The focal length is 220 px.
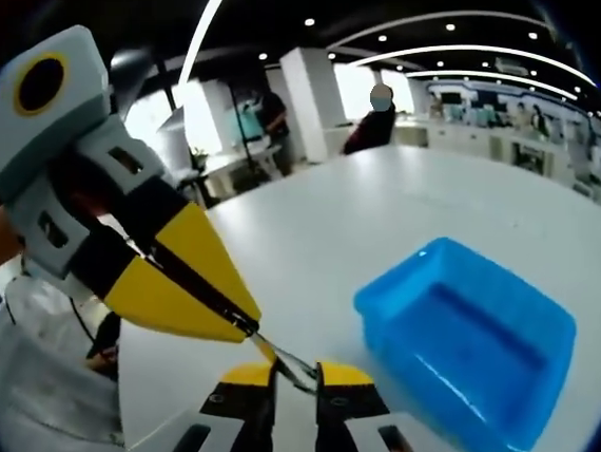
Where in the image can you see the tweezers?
(282, 359)

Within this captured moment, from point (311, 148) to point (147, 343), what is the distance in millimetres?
4093

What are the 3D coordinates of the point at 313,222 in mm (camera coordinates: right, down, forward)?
(25, -7, 417)

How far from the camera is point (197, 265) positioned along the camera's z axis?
6.9 cm

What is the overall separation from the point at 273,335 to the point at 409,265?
0.15m

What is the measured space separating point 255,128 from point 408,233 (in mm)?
1679

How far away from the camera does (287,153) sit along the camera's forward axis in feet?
8.08

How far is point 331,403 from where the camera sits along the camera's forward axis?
0.06m

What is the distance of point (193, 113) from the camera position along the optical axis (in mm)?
3176

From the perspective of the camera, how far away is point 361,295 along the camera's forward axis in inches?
6.13

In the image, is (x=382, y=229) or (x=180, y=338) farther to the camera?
(x=382, y=229)

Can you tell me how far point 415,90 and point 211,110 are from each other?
15.036ft

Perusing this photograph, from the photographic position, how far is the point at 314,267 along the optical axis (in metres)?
0.29

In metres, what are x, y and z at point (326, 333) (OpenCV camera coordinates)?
(0.025, 0.102, 0.196)

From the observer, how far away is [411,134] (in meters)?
2.59

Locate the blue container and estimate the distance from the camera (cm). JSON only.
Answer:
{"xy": [465, 340], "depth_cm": 13.8}

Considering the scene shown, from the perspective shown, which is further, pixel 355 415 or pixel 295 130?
pixel 295 130

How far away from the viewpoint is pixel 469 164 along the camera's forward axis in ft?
1.92
